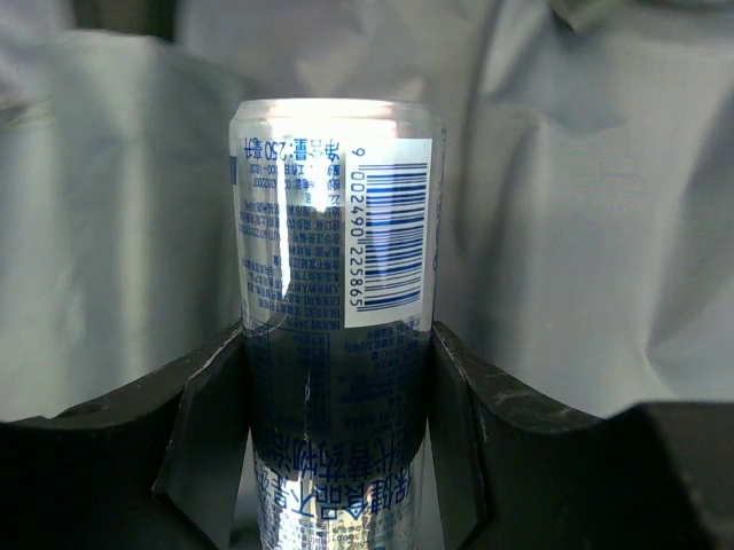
How far from the silver can seen at 334,276 is point 692,389 in centimetres?
about 14.5 cm
How far is the silver can seen at 334,276 from me, looking through this camera in centimetres?
about 9.7 cm
Would you say point 318,500 or point 171,112 is farther from the camera?
point 171,112
Say the depth of point 692,389. I need it in centimetres.
about 15.9 cm
Of point 478,181 and point 663,248, which lies nearer to the camera?
point 663,248
camera to point 267,507 distance pls
I need it in centimetres.
about 12.0 cm
